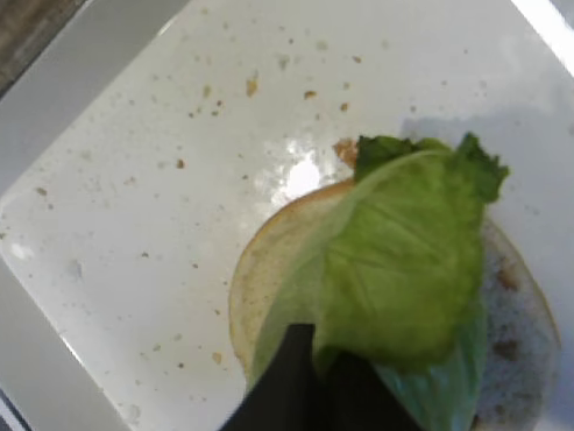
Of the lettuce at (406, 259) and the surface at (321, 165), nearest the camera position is the lettuce at (406, 259).
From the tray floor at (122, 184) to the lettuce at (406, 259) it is 11.7 cm.
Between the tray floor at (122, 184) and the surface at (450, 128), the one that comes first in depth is the surface at (450, 128).
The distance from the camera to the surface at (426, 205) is 10.4 cm.
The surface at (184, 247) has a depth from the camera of 18.6 cm.
